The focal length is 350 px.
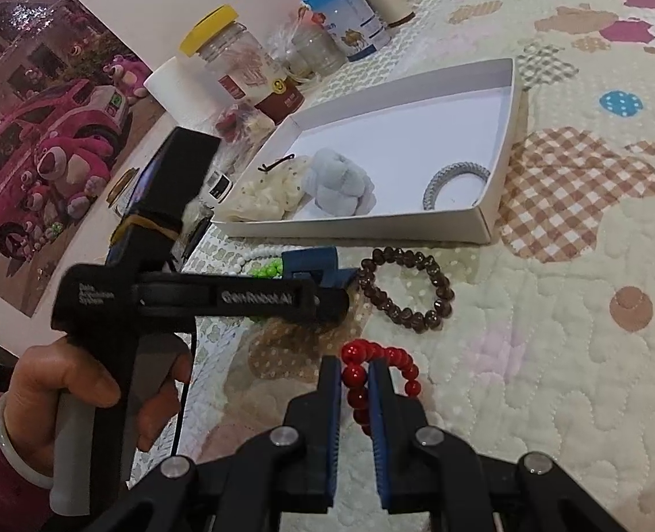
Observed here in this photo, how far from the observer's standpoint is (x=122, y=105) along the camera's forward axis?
521 millimetres

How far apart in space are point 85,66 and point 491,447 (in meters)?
0.76

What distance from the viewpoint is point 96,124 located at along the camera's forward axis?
491 mm

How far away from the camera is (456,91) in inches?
12.88

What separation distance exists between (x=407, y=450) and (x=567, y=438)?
4.30 inches

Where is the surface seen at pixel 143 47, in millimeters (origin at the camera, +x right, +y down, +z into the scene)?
(-371, -434, 529)

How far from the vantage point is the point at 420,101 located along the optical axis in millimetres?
362

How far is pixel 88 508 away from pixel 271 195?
12.59 inches

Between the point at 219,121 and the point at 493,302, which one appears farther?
the point at 219,121

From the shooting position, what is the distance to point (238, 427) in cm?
24.7

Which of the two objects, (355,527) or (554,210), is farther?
(554,210)

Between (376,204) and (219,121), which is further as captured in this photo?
(219,121)

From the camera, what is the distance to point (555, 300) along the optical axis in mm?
162

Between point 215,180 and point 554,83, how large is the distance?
0.46 meters

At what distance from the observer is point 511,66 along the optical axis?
0.27 m

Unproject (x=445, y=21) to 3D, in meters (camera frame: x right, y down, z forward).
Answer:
(0.206, -0.448, 0.500)

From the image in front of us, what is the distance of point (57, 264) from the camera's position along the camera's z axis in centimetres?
45.9
